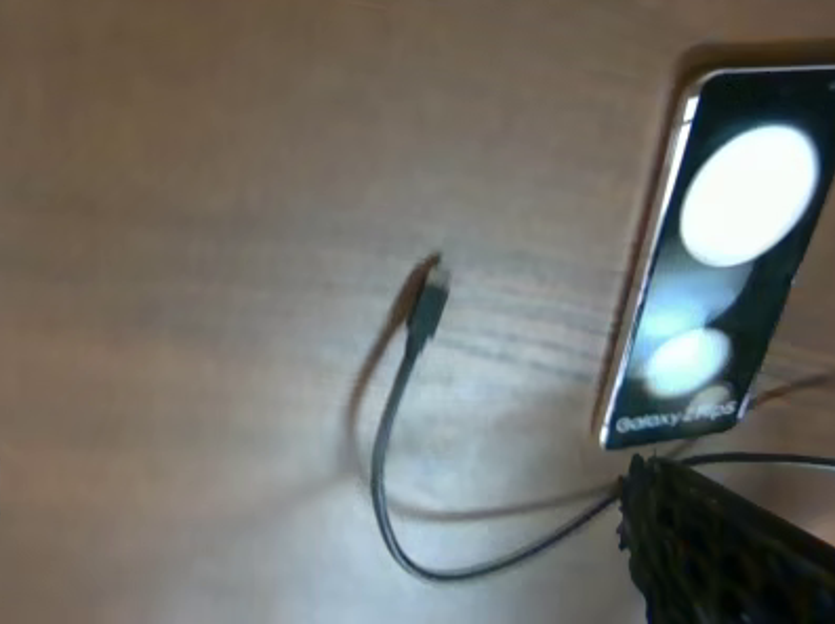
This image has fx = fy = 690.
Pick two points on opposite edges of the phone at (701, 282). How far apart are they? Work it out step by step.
Actual span: about 16.6 cm
Edge pixels: (641, 444), (782, 69)
Span in the image = sqrt((782 - 641)^2 + (444 - 69)^2) = 401 px
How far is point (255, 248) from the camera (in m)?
0.22
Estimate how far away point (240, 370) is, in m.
0.24
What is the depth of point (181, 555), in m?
0.28
